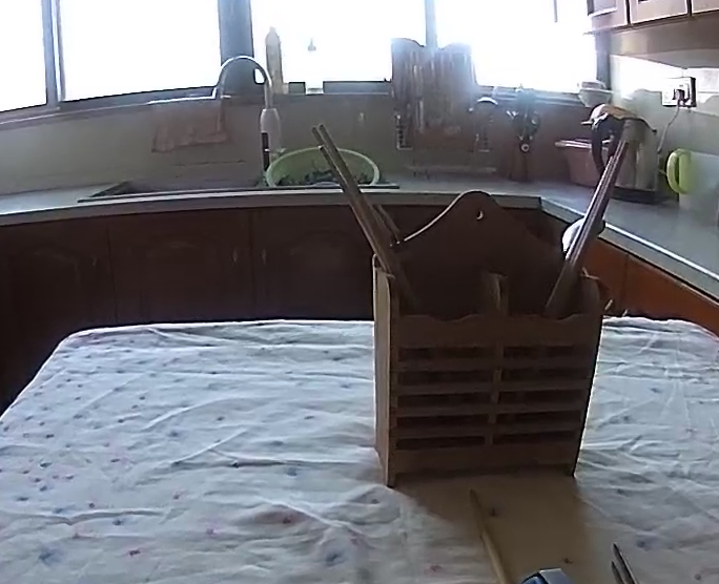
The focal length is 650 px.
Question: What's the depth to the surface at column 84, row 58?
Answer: About 82.5 inches from the camera.

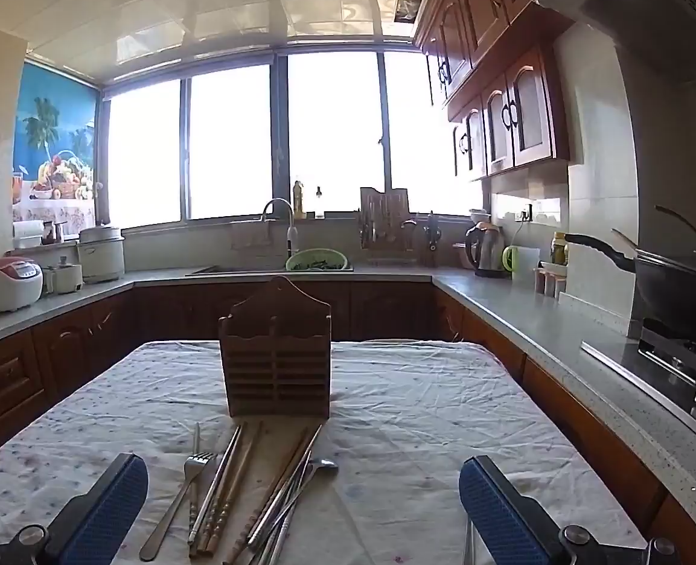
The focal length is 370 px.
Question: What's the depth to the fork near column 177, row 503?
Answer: About 11.2 inches from the camera.

